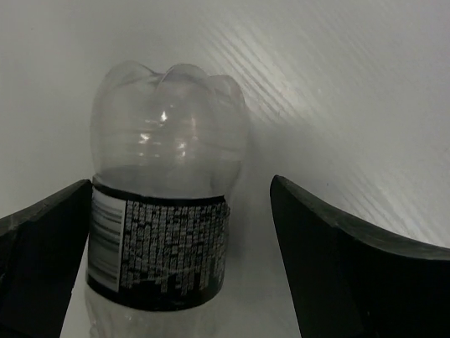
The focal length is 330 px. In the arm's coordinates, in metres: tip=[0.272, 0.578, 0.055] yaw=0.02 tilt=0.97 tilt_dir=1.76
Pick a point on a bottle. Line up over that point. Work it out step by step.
Bottle: pixel (162, 215)
Where the gripper would land: (181, 184)
Error right in the image ≈ 0.005 m (measured parallel to the ground, though from here the point appears left of the landing spot)
Error up in the image ≈ -0.007 m
Image right, in the arm's axes = (cos(yaw), sin(yaw)) = (cos(0.02), sin(0.02)) = (1.000, 0.020)
Image up, in the arm's axes = (-sin(yaw), cos(yaw)) = (-0.020, 1.000)
Move = error right · image right + error up · image up = 0.005 · (1.000, 0.020) + (-0.007) · (-0.020, 1.000) = (0.005, -0.007) m
Goal = tip + move = (0.272, 0.578) + (0.005, -0.007) = (0.277, 0.571) m
Distance to move = √(0.005² + (-0.007)²) = 0.009 m
Lined up before moving (within 0.02 m)? 0.009 < 0.02, so yes
